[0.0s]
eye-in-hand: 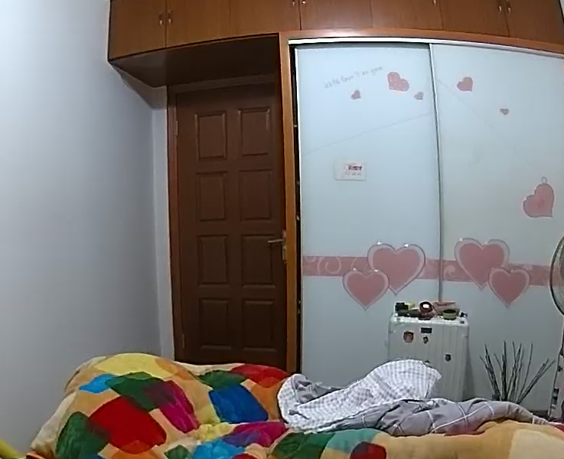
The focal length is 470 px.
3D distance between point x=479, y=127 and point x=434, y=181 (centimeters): 38
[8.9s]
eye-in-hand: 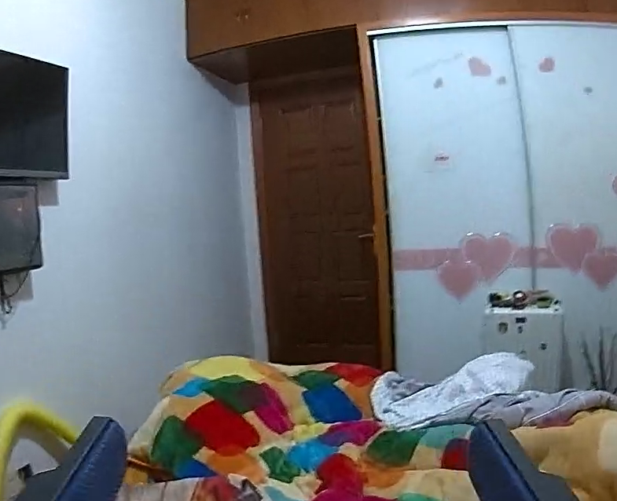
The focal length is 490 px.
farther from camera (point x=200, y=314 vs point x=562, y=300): point x=200, y=314
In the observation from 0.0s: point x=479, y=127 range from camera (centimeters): 225
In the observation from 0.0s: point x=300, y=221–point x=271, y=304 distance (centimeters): 83
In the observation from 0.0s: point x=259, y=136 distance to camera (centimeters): 308
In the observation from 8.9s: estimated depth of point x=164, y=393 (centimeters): 131
